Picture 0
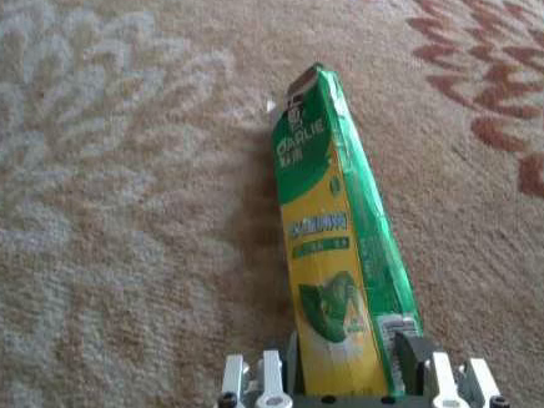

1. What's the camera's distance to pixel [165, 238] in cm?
25.8 centimetres
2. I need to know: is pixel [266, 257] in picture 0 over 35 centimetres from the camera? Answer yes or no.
no
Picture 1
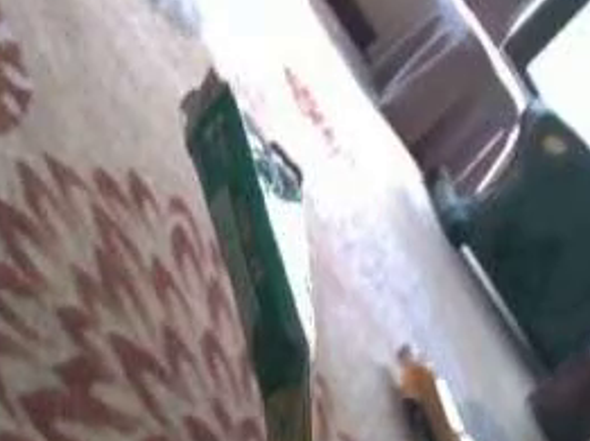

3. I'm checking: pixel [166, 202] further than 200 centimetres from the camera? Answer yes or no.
no
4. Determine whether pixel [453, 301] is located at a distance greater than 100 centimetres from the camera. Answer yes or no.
yes
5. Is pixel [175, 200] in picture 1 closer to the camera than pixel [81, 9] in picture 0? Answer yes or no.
no
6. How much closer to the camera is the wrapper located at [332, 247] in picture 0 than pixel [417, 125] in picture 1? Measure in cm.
259.3 centimetres
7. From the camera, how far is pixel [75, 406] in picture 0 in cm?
19.7 centimetres
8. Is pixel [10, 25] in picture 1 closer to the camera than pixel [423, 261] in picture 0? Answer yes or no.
no
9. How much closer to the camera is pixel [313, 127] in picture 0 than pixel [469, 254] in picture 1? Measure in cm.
243.9 centimetres
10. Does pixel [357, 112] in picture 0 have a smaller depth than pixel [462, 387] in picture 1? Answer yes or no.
yes
